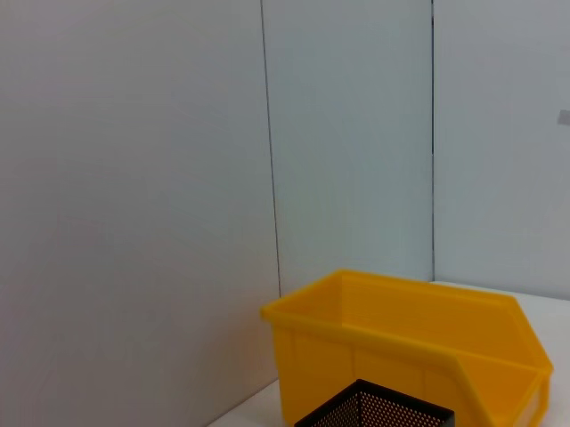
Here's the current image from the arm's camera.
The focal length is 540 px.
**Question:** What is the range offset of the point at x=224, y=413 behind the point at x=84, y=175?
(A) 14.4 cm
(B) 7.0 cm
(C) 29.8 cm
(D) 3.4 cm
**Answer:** (A) 14.4 cm

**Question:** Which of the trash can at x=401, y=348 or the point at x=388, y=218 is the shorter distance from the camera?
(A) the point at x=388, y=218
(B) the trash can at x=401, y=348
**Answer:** (B) the trash can at x=401, y=348

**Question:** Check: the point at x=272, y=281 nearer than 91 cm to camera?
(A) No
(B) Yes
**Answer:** (B) Yes

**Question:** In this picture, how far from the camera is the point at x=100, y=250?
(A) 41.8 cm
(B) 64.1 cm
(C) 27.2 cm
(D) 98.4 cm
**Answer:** (A) 41.8 cm

